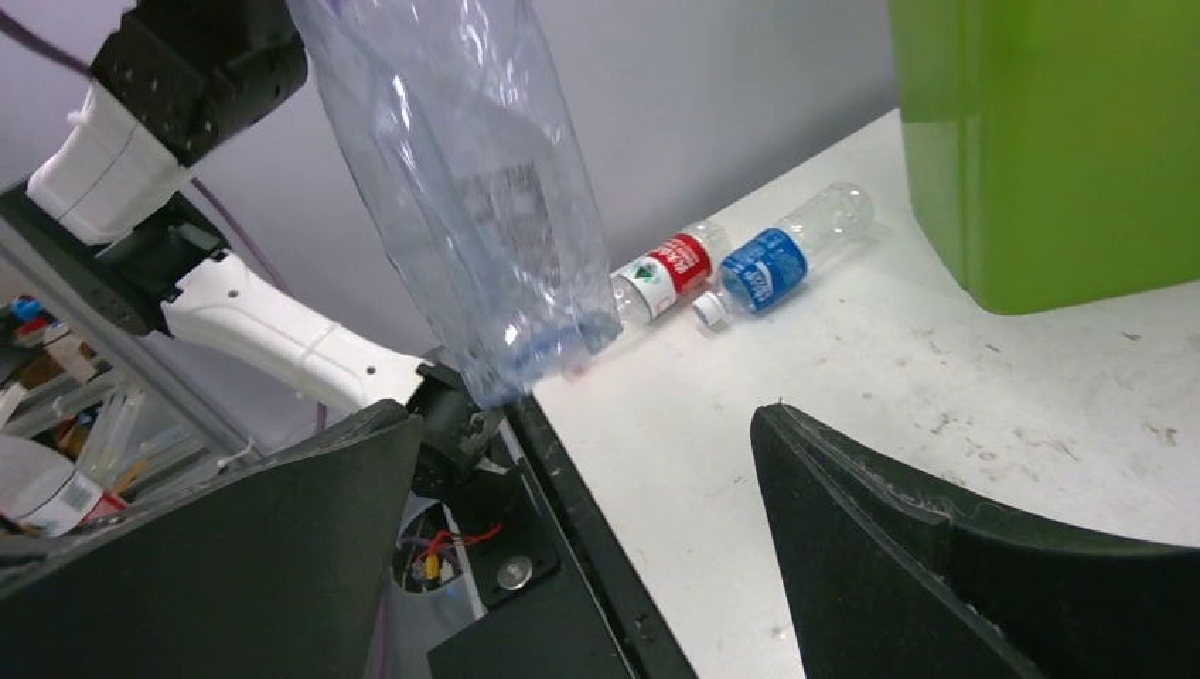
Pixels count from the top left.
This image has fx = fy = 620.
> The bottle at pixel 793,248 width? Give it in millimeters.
It's about 61 mm across.
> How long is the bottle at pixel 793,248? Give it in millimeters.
219 mm end to end.
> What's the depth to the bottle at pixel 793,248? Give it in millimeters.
Close to 613 mm.
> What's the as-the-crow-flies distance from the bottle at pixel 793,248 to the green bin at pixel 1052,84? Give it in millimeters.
My estimate is 255 mm.
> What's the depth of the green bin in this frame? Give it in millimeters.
Estimated at 388 mm.
